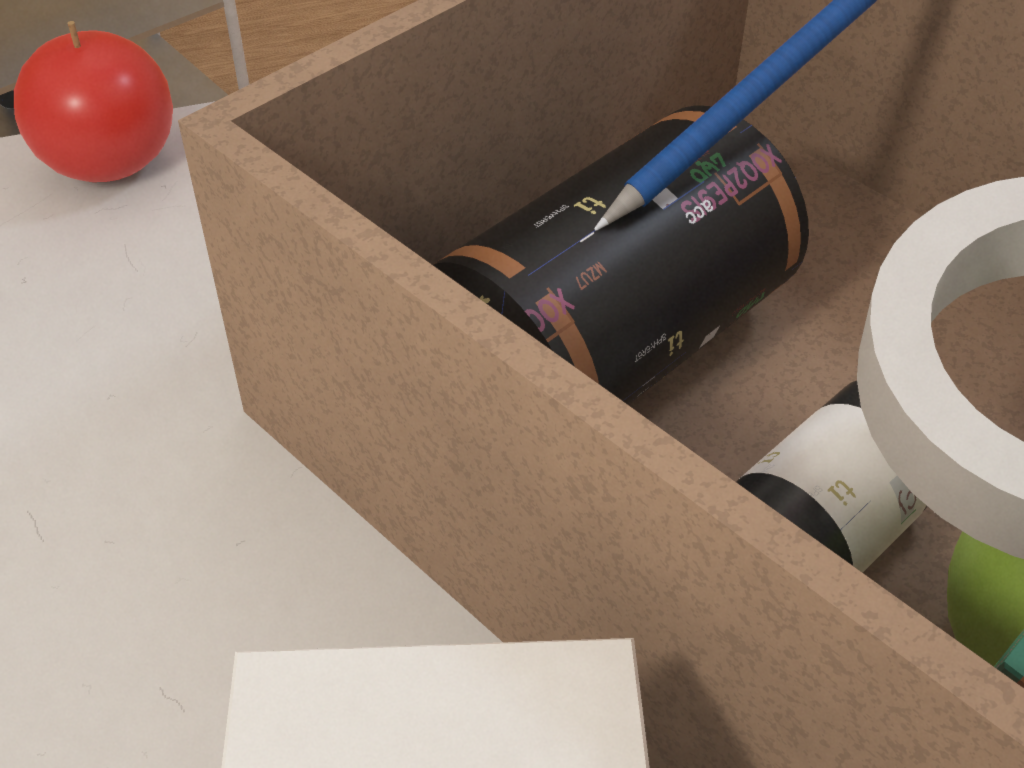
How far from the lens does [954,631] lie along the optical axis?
0.347 m

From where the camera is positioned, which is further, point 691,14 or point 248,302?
point 691,14

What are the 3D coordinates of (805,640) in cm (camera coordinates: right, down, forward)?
(5.9, 5.2, 26.2)

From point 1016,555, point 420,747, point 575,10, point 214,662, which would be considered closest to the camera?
point 420,747

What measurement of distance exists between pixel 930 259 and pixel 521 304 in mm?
113

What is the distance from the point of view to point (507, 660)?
0.281m

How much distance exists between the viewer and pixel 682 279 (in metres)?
0.399

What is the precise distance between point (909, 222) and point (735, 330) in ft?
0.314

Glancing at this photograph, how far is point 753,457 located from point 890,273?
4.36 inches

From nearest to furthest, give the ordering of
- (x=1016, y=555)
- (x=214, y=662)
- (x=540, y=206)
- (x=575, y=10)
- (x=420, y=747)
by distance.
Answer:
1. (x=420, y=747)
2. (x=1016, y=555)
3. (x=214, y=662)
4. (x=540, y=206)
5. (x=575, y=10)

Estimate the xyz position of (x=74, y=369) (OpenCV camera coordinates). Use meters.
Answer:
(-0.154, -0.005, 0.454)

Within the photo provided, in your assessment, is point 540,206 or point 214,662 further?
point 540,206

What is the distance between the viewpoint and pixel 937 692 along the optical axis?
23.8cm

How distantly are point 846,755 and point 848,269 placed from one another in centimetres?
25.1

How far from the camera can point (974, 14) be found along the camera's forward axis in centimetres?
44.4

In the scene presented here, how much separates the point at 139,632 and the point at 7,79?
1.424 m

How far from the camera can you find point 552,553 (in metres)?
0.325

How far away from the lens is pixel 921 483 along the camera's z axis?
1.025 ft

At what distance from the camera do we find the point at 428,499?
0.365 meters

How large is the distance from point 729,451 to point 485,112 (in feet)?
0.454

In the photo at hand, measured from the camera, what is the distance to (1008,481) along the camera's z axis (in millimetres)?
291

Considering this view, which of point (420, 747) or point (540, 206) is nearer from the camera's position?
point (420, 747)

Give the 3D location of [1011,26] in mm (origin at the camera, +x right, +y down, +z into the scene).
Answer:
(168, -121, 436)
